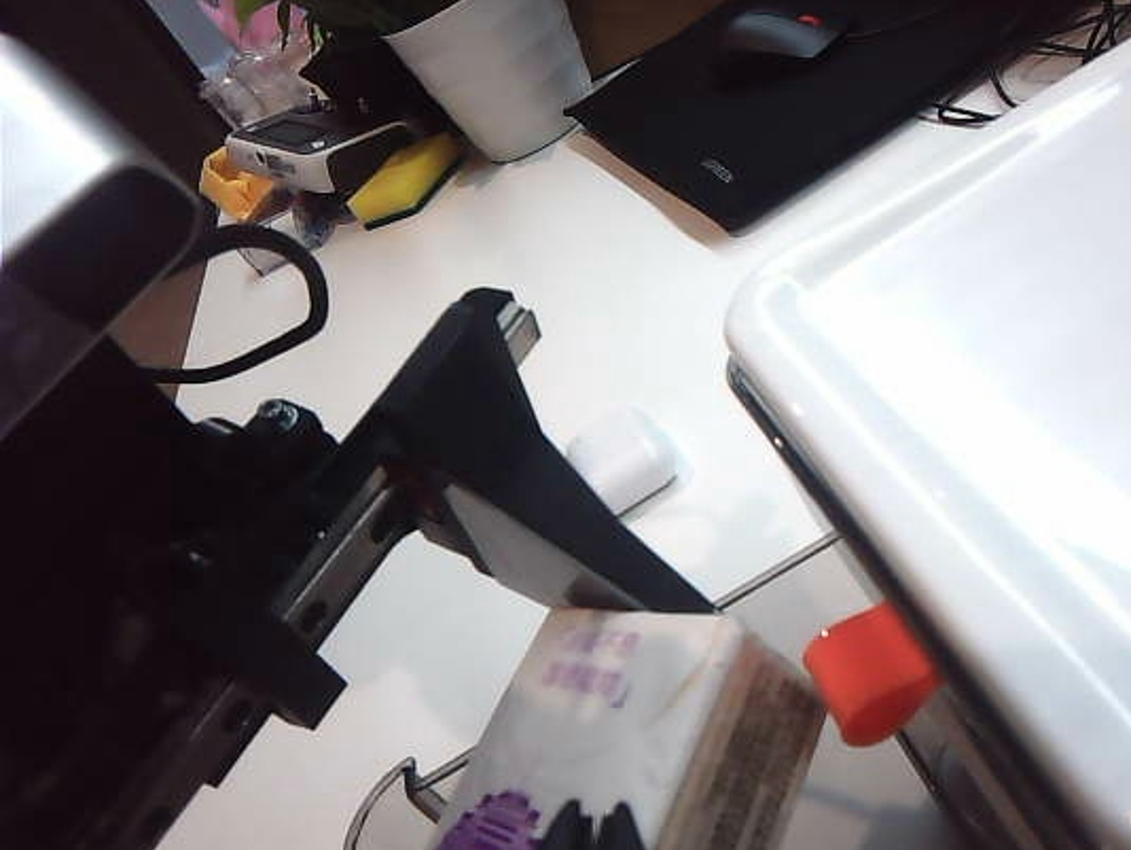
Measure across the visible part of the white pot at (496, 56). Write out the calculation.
True size ≈ 13.4 cm
Opposite edges: (440, 105), (573, 29)
Apparent size = √((573 - 440)² + (105 - 29)²) = 153 px
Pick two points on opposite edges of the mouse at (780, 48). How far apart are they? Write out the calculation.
True size ≈ 4.1 cm
Opposite edges: (780, 9), (780, 73)
Apparent size = 73 - 9 = 64 px
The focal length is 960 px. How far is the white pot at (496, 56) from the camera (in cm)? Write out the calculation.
Depth = focal length · true size / apparent size = 960 · 13.4 / 153 = 84.1 cm
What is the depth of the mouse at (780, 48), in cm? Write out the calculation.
Depth = focal length · true size / apparent size = 960 · 4.1 / 64 = 61.5 cm
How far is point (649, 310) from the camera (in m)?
0.541
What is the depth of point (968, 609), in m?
0.103
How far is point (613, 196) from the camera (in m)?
0.694
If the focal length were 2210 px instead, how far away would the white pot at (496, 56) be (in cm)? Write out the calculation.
Depth = focal length · true size / apparent size = 2210 · 13.4 / 153 = 193.6 cm
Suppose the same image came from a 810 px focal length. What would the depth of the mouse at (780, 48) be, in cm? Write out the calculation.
Depth = focal length · true size / apparent size = 810 · 4.1 / 64 = 51.9 cm
